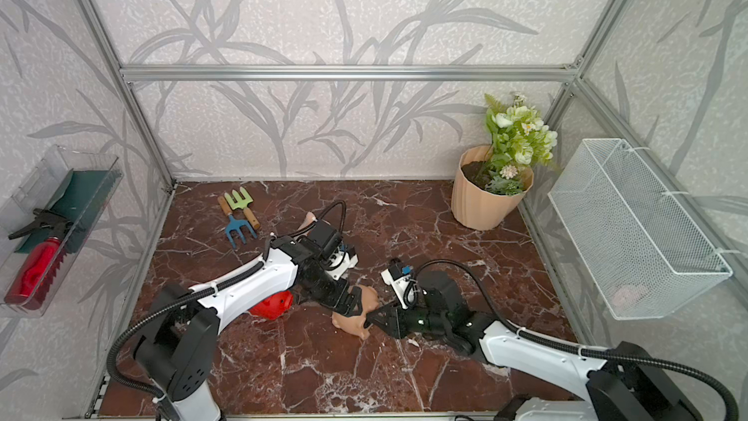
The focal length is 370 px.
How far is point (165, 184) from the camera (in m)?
1.237
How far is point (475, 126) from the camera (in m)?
1.125
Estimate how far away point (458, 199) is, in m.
1.048
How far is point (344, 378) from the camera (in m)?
0.835
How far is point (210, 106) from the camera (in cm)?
106.0
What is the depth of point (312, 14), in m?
0.873
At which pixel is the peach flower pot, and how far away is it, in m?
(474, 206), 1.004 m
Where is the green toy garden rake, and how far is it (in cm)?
(243, 203), 115.9 cm
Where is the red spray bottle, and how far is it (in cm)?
(37, 269), 59.5 cm
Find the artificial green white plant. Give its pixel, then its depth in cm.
(521, 140), 88.9 cm
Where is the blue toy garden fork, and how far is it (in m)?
(233, 224), 1.100 m
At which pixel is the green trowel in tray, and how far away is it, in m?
(81, 196), 0.769 m
